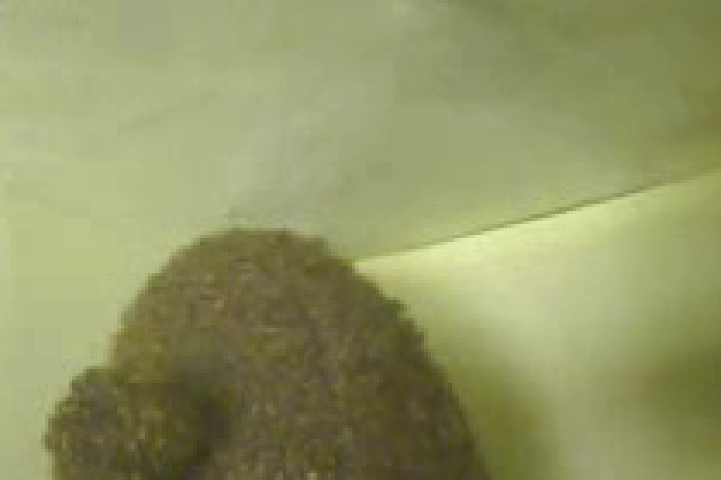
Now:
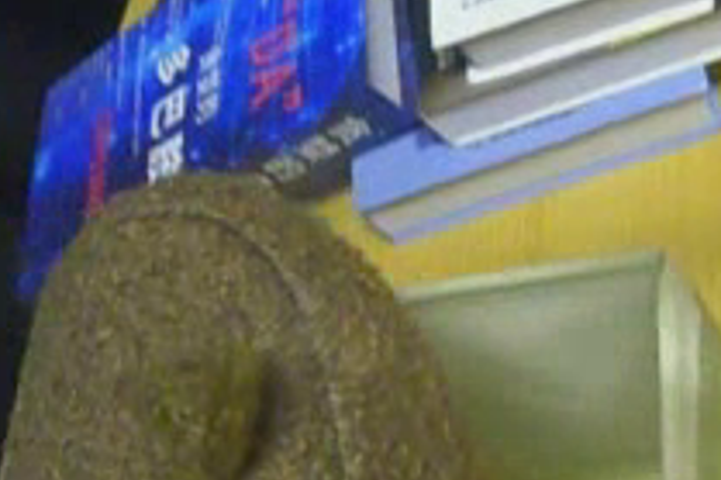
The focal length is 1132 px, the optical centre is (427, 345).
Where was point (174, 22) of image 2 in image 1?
out of view
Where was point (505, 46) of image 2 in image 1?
out of view
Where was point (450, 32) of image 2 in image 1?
out of view
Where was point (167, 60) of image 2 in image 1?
out of view
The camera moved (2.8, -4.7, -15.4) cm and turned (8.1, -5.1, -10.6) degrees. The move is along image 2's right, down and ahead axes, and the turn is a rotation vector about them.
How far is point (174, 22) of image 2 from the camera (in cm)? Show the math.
In image 1: out of view, so can't triangulate
Depth by eye ≈ 60.5 cm
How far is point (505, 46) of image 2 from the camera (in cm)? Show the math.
In image 1: out of view, so can't triangulate
Depth by eye ≈ 42.4 cm
